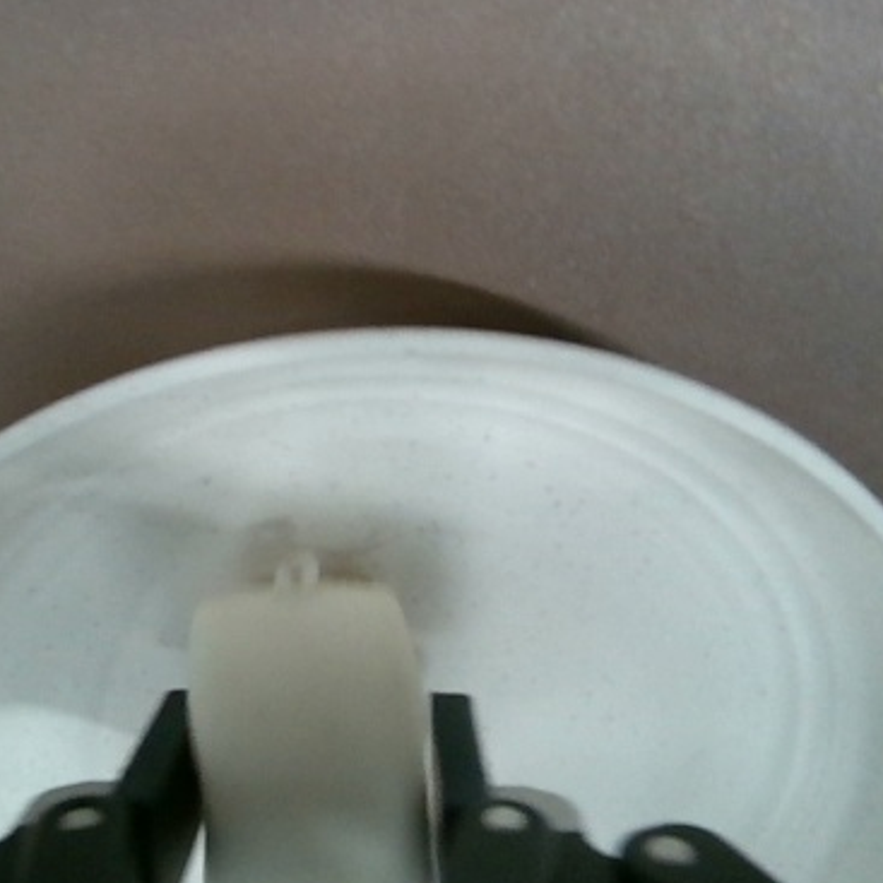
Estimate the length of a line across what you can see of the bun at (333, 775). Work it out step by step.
True size ~ 3.3 cm
Endpoints: (201, 786), (431, 767)
Size in pixels = sqrt((431 - 201)**2 + (786 - 767)**2) = 231 px
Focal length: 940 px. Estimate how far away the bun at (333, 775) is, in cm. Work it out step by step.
Depth = focal length * true size / size in pixels = 940 * 3.3 / 231 = 13.4 cm
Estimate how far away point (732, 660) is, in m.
0.167
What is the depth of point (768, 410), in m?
0.150
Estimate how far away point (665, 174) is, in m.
0.133
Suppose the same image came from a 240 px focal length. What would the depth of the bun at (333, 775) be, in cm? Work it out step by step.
Depth = focal length * true size / size in pixels = 240 * 3.3 / 231 = 3.4 cm
